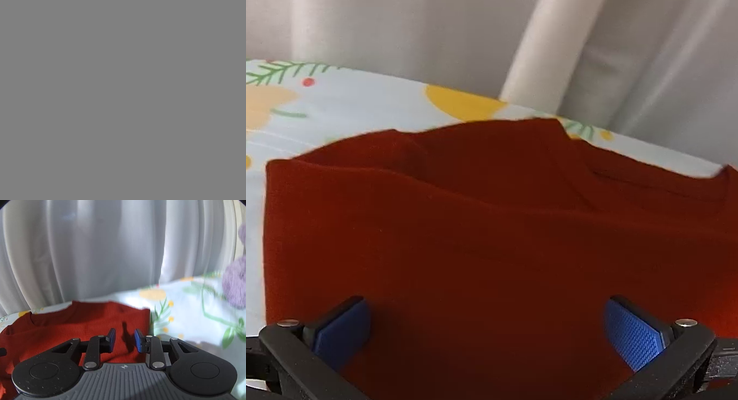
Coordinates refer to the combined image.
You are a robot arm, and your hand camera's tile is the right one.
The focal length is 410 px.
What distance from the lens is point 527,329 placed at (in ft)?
0.57

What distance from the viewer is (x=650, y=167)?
283 mm

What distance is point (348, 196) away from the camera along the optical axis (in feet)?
0.65

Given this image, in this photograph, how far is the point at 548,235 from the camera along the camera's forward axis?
0.22 metres

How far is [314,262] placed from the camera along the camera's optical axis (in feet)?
0.56

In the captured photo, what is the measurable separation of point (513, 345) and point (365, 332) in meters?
0.07

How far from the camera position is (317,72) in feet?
0.93

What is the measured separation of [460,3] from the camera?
283mm

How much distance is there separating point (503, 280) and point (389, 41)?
0.701ft

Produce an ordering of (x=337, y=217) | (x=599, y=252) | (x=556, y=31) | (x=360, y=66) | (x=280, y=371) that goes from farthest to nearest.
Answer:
(x=360, y=66) → (x=556, y=31) → (x=599, y=252) → (x=337, y=217) → (x=280, y=371)

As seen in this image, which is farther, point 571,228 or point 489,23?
point 489,23

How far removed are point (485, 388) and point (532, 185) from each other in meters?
0.12

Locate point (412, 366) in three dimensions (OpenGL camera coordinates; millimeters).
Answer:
(-31, -65, -148)

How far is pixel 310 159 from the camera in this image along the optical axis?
0.676 feet

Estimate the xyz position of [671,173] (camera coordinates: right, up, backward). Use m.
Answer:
(0.137, 0.021, -0.288)

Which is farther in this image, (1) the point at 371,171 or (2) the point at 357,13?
(2) the point at 357,13

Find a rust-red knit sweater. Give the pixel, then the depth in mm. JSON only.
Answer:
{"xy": [511, 245], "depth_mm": 206}

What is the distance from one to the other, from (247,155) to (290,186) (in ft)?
0.17
